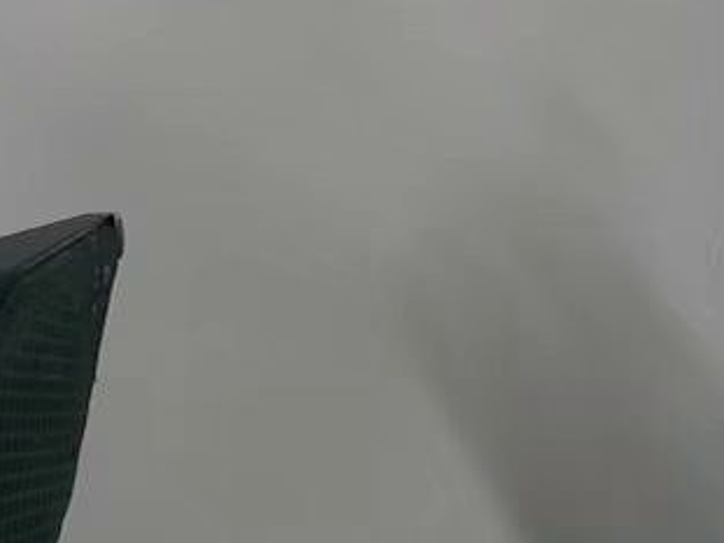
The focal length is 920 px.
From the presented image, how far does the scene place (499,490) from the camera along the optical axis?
0.445ft

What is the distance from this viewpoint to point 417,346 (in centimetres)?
14.6

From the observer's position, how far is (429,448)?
140 millimetres

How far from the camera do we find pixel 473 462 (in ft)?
0.454

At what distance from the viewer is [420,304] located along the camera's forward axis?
5.89 inches

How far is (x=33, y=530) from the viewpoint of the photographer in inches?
3.03
